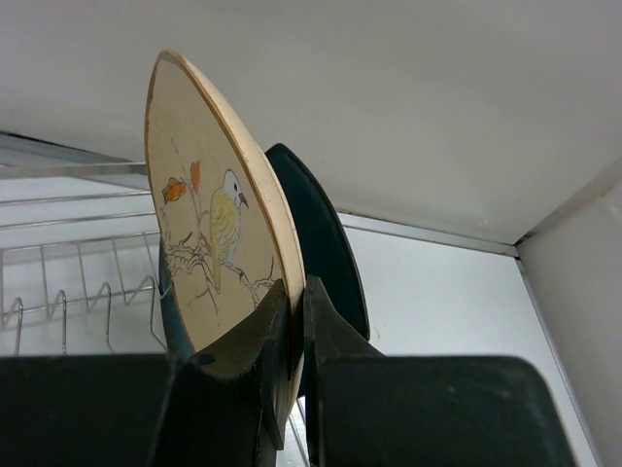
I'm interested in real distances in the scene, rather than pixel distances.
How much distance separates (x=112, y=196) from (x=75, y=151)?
7.2 cm

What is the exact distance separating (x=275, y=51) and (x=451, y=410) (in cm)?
38.7

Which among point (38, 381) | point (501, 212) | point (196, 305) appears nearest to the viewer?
point (38, 381)

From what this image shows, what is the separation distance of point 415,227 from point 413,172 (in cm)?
12.6

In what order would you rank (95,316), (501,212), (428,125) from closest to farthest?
(95,316) → (428,125) → (501,212)

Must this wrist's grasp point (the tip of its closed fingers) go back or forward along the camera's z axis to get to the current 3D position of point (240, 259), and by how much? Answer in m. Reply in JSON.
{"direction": "forward", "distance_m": 0.032}

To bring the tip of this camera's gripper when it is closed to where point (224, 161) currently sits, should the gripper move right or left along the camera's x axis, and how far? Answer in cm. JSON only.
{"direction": "left", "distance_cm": 3.5}

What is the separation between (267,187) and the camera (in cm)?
12.8

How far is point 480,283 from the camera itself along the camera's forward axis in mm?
589

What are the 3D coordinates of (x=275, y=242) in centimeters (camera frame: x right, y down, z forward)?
(-1.2, 0.2, 12.4)

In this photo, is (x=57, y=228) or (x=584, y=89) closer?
(x=57, y=228)

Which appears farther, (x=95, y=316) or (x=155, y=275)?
(x=155, y=275)

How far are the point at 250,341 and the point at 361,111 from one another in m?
0.389

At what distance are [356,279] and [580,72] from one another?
372mm

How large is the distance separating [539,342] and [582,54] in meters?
0.391

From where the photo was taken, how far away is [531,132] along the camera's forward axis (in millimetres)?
479

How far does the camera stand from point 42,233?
38.2 cm

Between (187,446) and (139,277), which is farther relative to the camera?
(139,277)

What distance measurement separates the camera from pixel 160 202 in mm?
255

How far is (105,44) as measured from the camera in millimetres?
345

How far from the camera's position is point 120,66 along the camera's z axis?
1.192 feet

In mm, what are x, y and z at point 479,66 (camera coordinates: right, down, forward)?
(173, -176, 396)

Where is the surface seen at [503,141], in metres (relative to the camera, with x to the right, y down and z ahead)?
(0.244, -0.121, 0.488)

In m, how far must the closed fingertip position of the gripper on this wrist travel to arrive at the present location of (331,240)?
0.113

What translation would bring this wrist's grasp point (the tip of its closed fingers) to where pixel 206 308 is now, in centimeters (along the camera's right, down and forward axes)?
(-5.8, 2.4, 7.9)

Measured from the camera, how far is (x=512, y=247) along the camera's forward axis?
68.6cm

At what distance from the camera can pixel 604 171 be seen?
554mm
